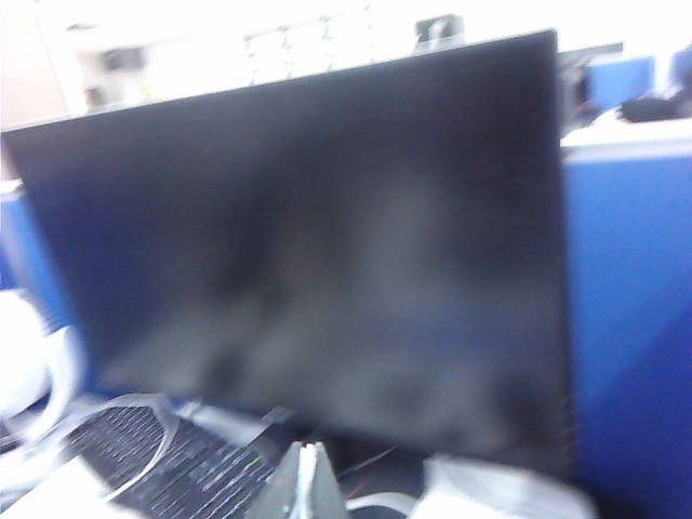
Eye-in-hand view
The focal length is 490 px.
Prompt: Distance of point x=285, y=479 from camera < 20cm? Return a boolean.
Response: True

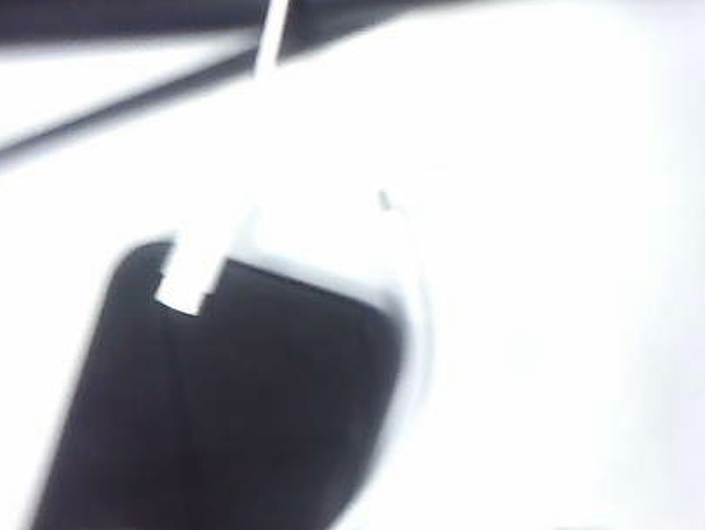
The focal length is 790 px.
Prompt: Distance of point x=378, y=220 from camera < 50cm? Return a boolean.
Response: True

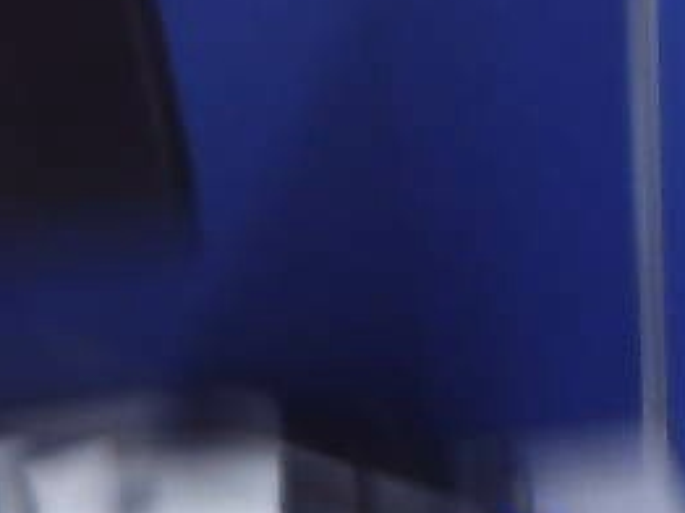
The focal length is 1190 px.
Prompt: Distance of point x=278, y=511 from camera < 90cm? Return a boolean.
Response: True

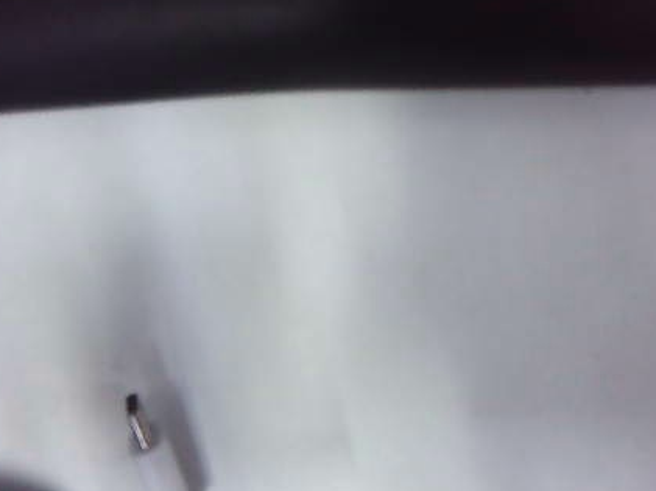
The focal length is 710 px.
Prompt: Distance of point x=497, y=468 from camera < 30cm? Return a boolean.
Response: True

